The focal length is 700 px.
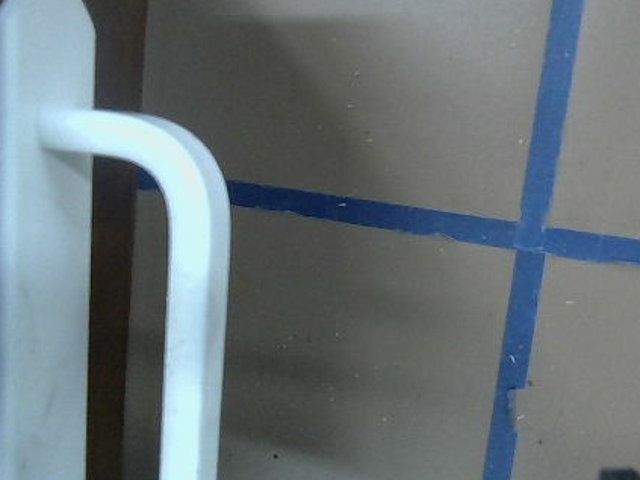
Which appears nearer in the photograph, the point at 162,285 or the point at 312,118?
the point at 312,118

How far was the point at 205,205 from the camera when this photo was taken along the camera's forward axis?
13.2 centimetres

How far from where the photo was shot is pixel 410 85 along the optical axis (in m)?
0.25

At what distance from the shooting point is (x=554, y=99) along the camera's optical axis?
0.764 ft

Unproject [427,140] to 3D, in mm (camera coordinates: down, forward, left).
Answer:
(-36, 249, -38)

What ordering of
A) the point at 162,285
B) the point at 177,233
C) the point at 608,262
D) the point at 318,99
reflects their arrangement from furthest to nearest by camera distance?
the point at 162,285 → the point at 318,99 → the point at 608,262 → the point at 177,233

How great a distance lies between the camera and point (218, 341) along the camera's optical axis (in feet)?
0.45

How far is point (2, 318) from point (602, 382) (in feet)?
0.63

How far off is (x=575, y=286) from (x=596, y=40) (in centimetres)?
8.3

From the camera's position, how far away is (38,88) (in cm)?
13.9

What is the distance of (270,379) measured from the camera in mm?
284

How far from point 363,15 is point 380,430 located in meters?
0.16

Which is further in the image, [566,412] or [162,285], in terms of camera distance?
[162,285]

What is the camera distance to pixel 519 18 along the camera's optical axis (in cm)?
23.3

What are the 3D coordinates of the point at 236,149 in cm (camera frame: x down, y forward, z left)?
(-3.6, 27.5, 3.3)

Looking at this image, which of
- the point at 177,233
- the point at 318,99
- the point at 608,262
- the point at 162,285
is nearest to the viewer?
the point at 177,233

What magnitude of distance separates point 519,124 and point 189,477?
0.16m

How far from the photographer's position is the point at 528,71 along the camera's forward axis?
0.769 feet

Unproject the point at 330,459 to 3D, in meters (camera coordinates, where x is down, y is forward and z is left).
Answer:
(0.087, 0.280, -0.004)

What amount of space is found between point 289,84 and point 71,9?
12.5 cm

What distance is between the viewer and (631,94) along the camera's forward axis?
0.23 m

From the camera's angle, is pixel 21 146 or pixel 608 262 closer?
pixel 21 146

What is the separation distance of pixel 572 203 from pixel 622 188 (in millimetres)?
16
